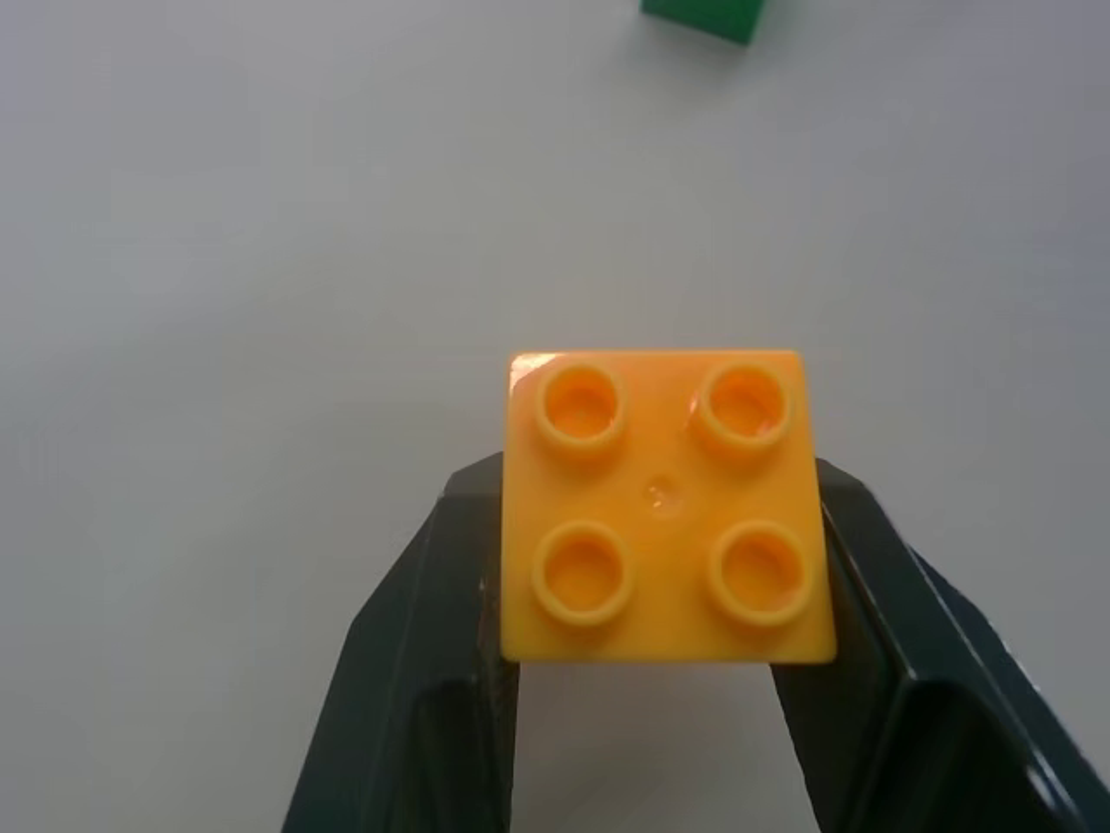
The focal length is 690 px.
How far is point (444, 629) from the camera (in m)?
0.062
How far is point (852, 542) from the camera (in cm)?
7.1
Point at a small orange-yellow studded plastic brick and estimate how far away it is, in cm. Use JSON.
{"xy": [665, 537], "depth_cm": 7.1}
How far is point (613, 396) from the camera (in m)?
0.073
